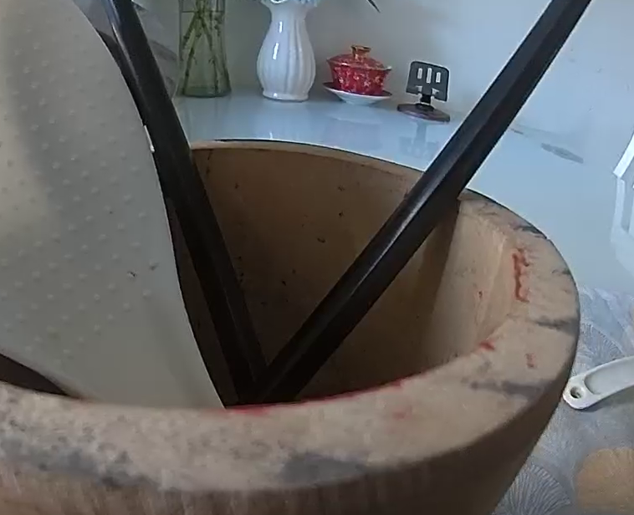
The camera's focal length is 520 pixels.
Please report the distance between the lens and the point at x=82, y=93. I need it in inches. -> About 2.9 inches from the camera.
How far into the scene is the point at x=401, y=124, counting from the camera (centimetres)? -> Around 83.2 centimetres.
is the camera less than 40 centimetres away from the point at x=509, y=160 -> no
